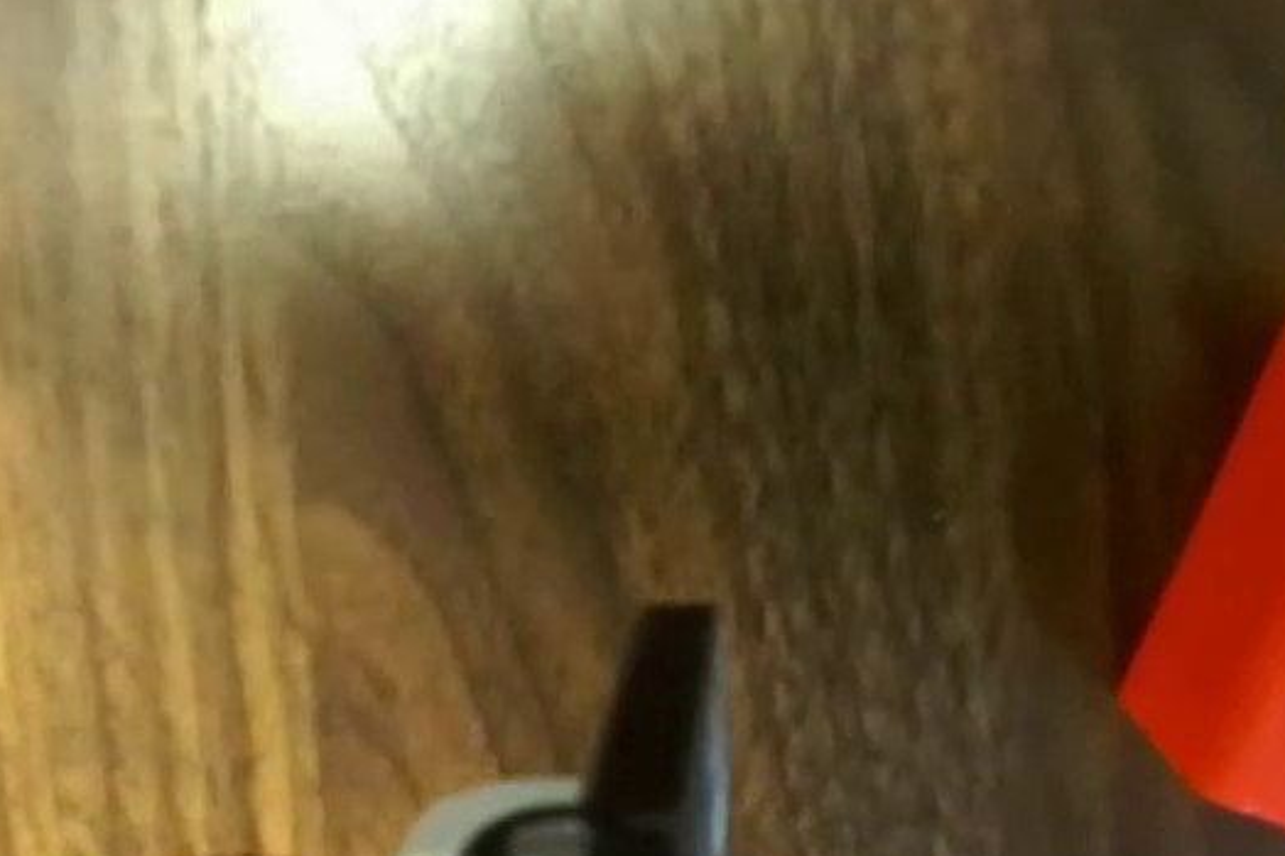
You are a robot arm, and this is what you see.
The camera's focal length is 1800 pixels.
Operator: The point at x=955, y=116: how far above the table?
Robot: about 0.00 m
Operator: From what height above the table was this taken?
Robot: about 0.19 m
